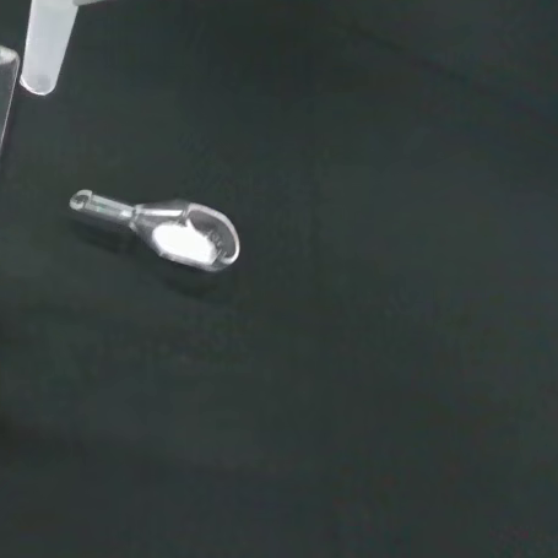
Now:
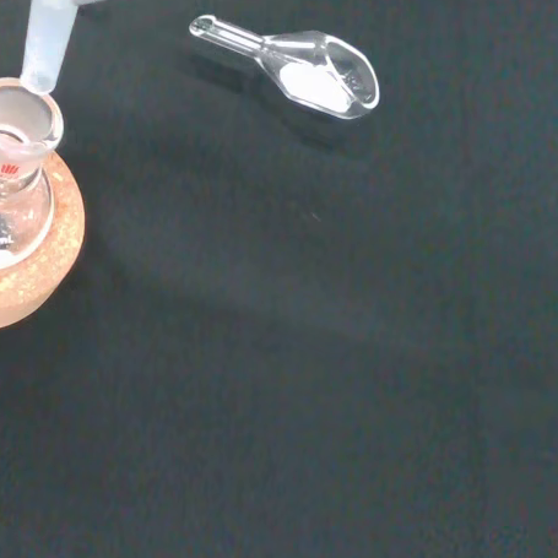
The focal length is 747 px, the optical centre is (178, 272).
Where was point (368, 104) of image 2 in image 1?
[229, 259]
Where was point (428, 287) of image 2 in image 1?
[287, 415]
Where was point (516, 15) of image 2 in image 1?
[366, 166]
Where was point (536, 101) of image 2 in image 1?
[384, 240]
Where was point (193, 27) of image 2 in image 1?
[73, 201]
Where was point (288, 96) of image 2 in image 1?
[160, 254]
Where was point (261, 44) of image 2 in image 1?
[133, 213]
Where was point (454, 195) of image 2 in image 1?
[310, 330]
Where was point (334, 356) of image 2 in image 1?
[201, 485]
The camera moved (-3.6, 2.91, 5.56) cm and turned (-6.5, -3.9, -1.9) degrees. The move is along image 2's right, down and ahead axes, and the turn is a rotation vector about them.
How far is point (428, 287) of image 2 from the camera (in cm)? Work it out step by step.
Same point in image 1: (287, 415)
Lens distortion: small
Corrected for the turn = (287, 415) rotated by (6.5, 3.9, 1.9) degrees = (334, 334)
Shift in x = 334 − 428 = -94 px
Pixels from centre = 334 − 178 = 156 px
Depth = (focal length × move right − pixels from centre × move ahead) / shift = (747 × (-3.6) − 156 × 5.56) / (-94) = (-2689.2 − 867.36) / (-94) = -3556.56 / (-94) = 37.8 cm
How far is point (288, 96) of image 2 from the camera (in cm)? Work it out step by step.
Same point in image 1: (160, 254)
Lens distortion: small
Corrected for the turn = (160, 254) rotated by (6.5, 3.9, 1.9) degrees = (213, 169)
Shift in x = 213 − 288 = -75 px
Pixels from centre = 213 − 178 = 35 px
Depth = (focal length × move right − pixels from centre × move ahead) / shift = (747 × (-3.6) − 35 × 5.56) / (-75) = (-2689.2 − 194.6) / (-75) = -2883.8 / (-75) = 38.5 cm
